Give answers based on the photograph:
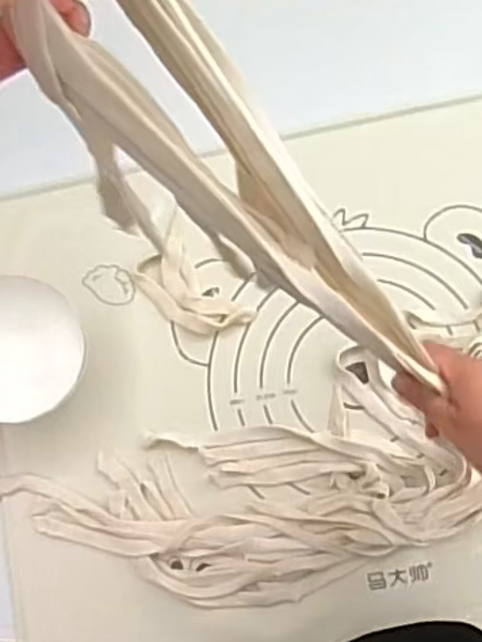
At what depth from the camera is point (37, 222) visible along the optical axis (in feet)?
2.582

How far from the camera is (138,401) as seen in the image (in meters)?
0.729

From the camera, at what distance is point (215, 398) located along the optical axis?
72.0 centimetres

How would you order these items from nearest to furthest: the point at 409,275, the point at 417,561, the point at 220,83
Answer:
1. the point at 220,83
2. the point at 417,561
3. the point at 409,275

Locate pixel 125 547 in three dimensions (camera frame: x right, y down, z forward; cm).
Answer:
(-10.3, 20.4, 68.1)

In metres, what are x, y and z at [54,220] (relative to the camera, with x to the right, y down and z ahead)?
(-0.180, -0.094, 0.786)

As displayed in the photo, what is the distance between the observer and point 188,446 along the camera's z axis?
2.316 feet

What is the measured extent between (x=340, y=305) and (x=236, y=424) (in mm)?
290

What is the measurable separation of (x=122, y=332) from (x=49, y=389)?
0.323 feet

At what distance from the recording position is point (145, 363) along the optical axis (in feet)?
2.417

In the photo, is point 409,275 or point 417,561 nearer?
point 417,561

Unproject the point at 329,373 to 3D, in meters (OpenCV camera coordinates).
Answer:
(0.081, 0.050, 0.705)

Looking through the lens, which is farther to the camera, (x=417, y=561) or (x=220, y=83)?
(x=417, y=561)

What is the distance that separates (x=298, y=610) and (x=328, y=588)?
0.108 feet

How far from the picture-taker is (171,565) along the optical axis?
679 mm

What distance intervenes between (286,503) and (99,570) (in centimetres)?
17.8

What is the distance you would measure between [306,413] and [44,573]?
0.913 ft

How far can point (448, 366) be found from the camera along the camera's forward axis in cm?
54.9

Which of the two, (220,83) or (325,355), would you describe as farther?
(325,355)

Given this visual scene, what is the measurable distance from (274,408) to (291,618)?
189mm

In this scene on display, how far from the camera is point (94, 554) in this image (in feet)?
2.256

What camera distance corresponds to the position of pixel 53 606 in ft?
2.233

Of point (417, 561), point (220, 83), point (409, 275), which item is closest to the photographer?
point (220, 83)
